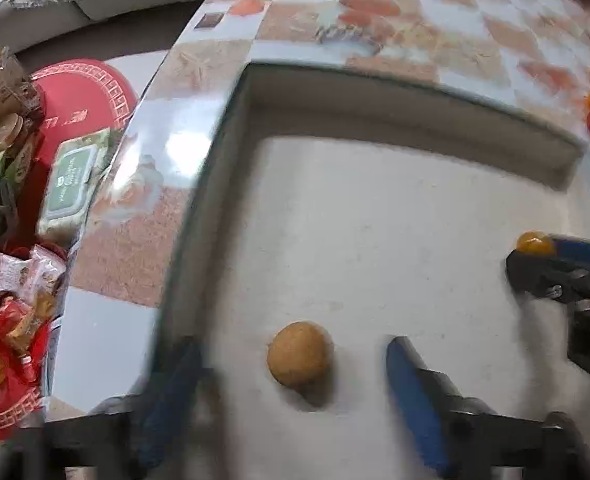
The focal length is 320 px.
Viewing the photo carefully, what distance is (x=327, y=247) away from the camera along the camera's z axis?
14.5 cm

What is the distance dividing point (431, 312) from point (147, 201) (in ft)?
0.496

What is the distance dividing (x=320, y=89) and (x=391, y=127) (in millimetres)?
45

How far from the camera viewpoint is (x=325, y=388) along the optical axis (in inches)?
4.80

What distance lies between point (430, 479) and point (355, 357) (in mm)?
69

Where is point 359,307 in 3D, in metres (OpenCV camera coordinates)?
(0.028, 0.029, 0.134)

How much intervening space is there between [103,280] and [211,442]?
9.6cm

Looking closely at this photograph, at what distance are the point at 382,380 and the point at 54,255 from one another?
0.368 m

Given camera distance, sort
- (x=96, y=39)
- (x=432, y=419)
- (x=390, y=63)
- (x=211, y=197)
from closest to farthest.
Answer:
(x=432, y=419)
(x=211, y=197)
(x=390, y=63)
(x=96, y=39)

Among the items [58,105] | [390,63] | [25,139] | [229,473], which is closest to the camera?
[229,473]

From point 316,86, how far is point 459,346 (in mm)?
146

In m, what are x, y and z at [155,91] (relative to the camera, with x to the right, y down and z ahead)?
(-0.093, -0.101, 0.188)

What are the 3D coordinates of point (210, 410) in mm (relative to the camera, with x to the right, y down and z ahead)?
(-36, 71, 119)

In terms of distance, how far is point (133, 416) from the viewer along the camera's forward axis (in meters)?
0.068

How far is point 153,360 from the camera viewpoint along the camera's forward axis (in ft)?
0.328

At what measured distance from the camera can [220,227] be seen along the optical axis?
149 millimetres

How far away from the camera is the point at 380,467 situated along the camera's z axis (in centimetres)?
10.8

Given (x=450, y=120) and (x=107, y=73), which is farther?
(x=107, y=73)

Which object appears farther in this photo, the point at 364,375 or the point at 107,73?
the point at 107,73

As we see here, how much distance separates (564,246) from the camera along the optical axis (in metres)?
0.117

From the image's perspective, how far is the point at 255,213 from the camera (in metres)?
0.152

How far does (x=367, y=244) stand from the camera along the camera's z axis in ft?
0.475

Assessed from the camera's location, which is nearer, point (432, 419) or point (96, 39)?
point (432, 419)
